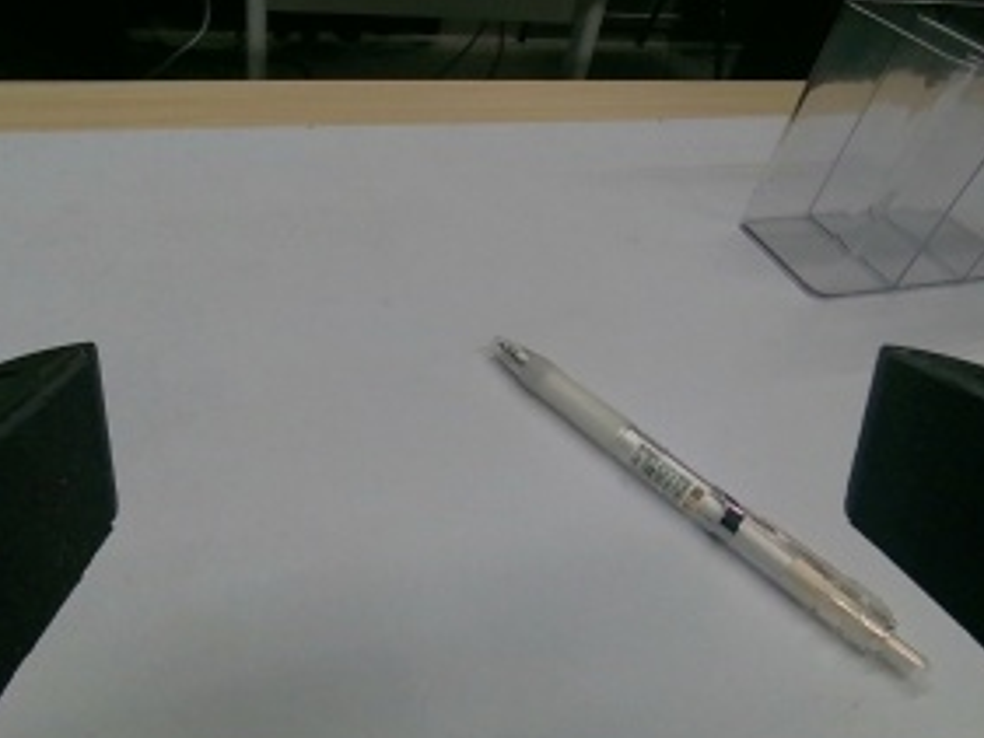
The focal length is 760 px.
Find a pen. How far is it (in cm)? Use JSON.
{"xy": [835, 599], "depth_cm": 20.0}
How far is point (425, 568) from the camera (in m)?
0.200
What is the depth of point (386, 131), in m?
0.375
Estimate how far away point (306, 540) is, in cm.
20.1
